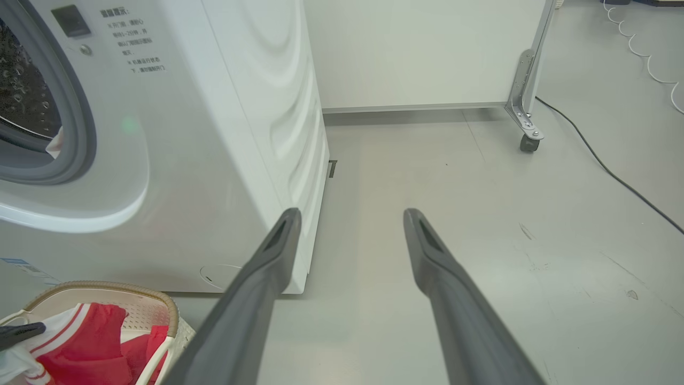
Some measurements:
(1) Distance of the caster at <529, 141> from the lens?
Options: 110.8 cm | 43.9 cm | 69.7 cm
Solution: 69.7 cm
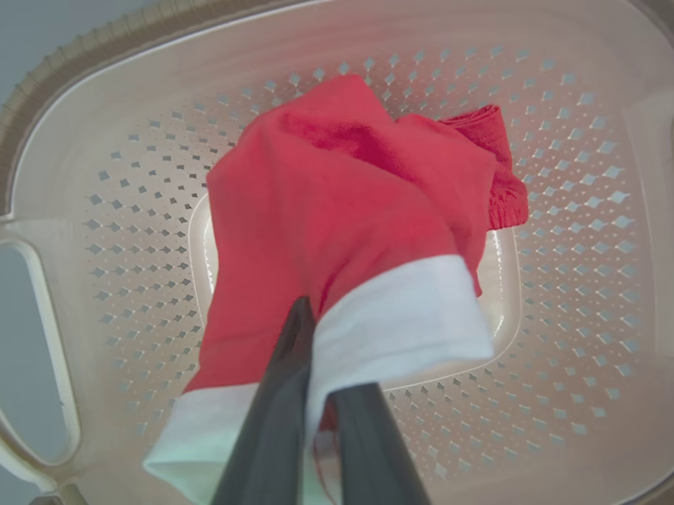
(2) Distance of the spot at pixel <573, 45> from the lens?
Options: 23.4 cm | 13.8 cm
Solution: 13.8 cm
